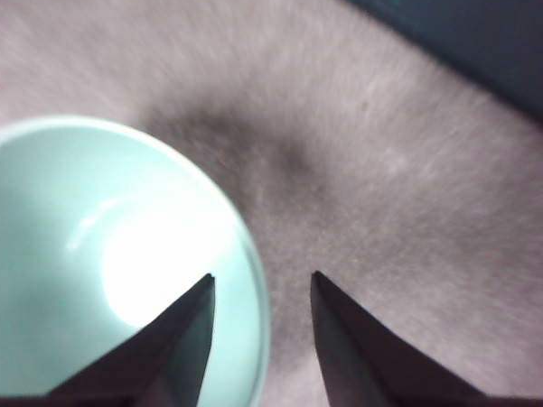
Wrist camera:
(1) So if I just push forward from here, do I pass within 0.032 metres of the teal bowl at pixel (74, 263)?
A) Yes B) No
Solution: B
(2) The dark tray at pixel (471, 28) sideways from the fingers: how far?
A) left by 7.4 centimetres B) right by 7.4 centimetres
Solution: B
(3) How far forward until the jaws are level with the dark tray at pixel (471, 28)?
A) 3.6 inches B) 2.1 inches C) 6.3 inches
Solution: B
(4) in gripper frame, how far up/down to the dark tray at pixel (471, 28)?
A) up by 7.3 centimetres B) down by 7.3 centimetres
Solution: A
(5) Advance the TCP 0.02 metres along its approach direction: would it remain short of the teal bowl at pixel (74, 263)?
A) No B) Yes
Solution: B
